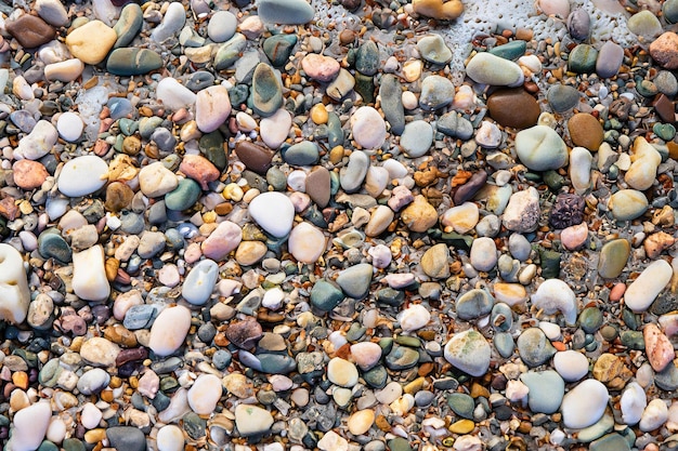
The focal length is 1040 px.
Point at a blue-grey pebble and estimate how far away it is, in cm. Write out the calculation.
Position in the image: (544, 390)
Edge pixels: (534, 371), (553, 412)
Size in the image = √((553 - 534)² + (412 - 371)²) = 45 px
Physical size ≈ 3.2 cm
Distance = focal length · physical size / size in the image = 1040 · 3.2 / 45 = 74.0 cm
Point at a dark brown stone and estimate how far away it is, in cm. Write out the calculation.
Position in the image: (513, 108)
Edge pixels: (487, 101), (538, 115)
Size in the image = √((538 - 487)² + (115 - 101)²) = 53 px
Physical size ≈ 3.8 cm
Distance = focal length · physical size / size in the image = 1040 · 3.8 / 53 = 74.6 cm
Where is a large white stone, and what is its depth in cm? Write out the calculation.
Position in the image: (90, 275)
Edge pixels: (87, 249), (93, 300)
Size in the image = √((93 - 87)² + (300 - 249)²) = 51 px
Physical size ≈ 3.6 cm
Distance = focal length · physical size / size in the image = 1040 · 3.6 / 51 = 73.4 cm
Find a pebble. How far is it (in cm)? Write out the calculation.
Position in the image: (494, 70)
Edge pixels: (467, 64), (523, 78)
Size in the image = √((523 - 467)² + (78 - 64)²) = 58 px
Physical size ≈ 4.2 cm
Distance = focal length · physical size / size in the image = 1040 · 4.2 / 58 = 75.3 cm
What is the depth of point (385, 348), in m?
0.727
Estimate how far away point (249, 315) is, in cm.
72.7
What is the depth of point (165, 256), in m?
0.737
